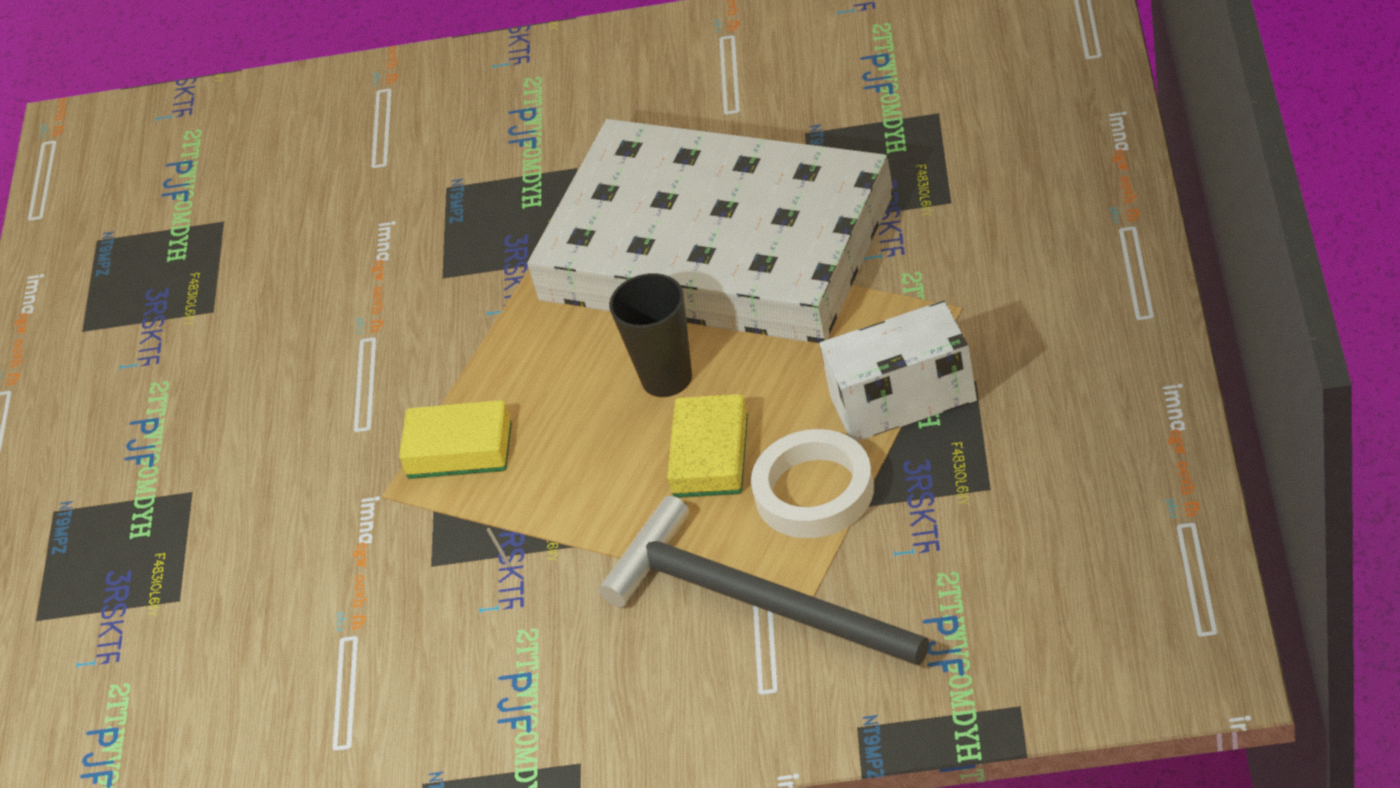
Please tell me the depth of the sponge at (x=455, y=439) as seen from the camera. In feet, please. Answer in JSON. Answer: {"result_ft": 8.6}
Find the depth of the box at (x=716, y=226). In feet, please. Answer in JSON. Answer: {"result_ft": 8.9}
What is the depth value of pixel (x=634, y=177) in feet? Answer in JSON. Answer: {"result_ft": 9.1}
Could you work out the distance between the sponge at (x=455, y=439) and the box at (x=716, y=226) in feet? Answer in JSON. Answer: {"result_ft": 1.1}
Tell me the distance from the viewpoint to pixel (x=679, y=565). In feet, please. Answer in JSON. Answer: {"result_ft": 8.1}
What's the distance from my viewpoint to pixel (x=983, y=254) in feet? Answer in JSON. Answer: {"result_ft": 8.9}
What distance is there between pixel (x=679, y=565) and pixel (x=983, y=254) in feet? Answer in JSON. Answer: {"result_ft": 1.5}
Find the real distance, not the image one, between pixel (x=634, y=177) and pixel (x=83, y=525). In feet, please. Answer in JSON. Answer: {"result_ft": 2.0}
